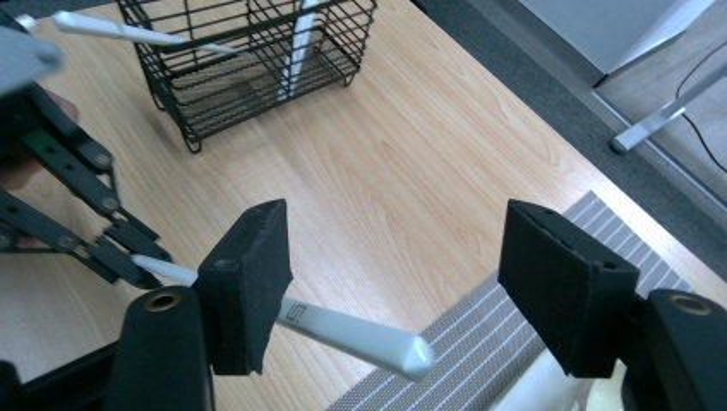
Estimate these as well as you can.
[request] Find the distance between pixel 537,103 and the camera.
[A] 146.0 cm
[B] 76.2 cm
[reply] A
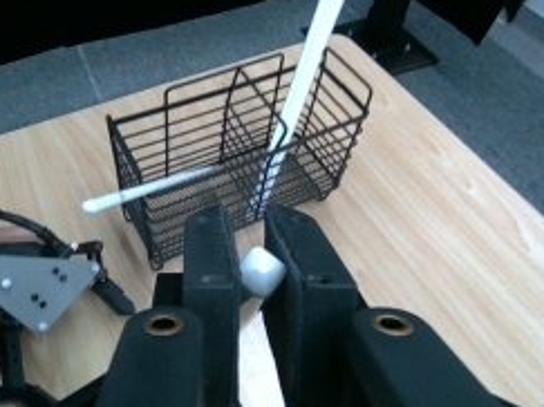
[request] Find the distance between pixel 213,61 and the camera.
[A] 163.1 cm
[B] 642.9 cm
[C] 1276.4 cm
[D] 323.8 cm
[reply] A
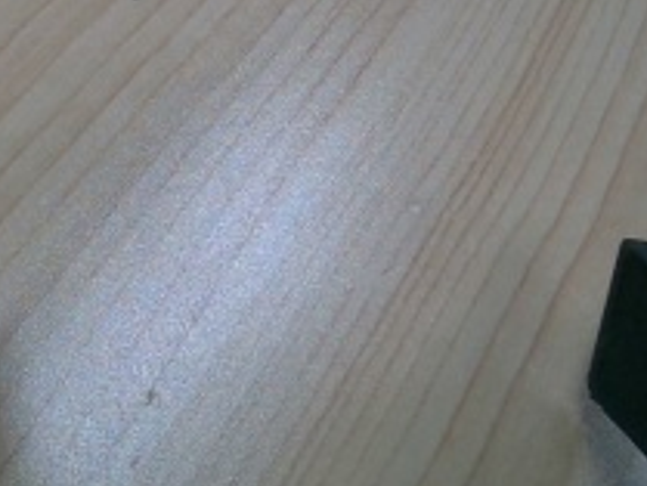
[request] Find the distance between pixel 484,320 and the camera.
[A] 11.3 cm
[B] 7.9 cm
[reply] A
